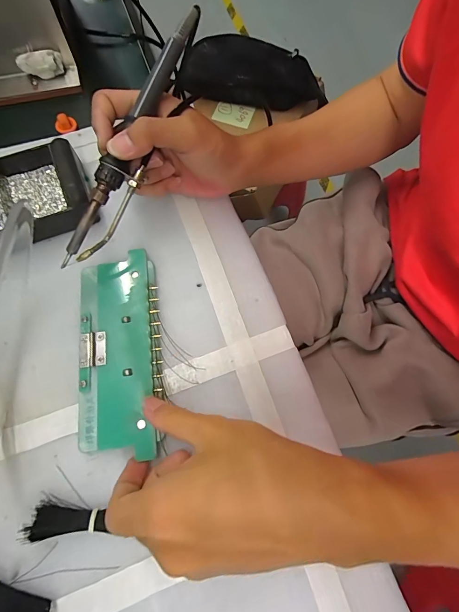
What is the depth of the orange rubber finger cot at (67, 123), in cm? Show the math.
Edge pixels: (54, 124), (77, 124)
Real size ≈ 2.3 cm
Apparent size = 77 - 54 = 23 px
Focal length ≈ 330 px
Distance from the camera = focal length * real size / apparent size = 330 * 2.3 / 23 = 33.0 cm
